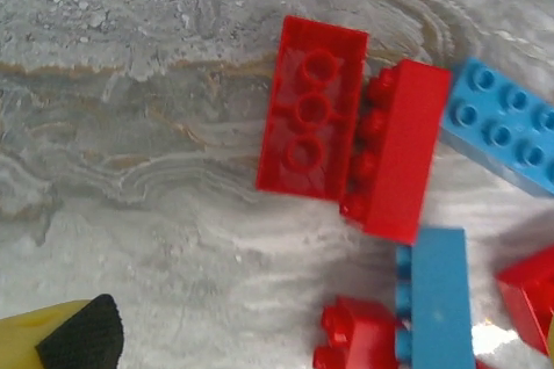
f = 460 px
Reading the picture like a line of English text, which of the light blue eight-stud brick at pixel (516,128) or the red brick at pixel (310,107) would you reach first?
The red brick
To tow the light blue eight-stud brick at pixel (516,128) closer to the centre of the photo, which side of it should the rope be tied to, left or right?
Left
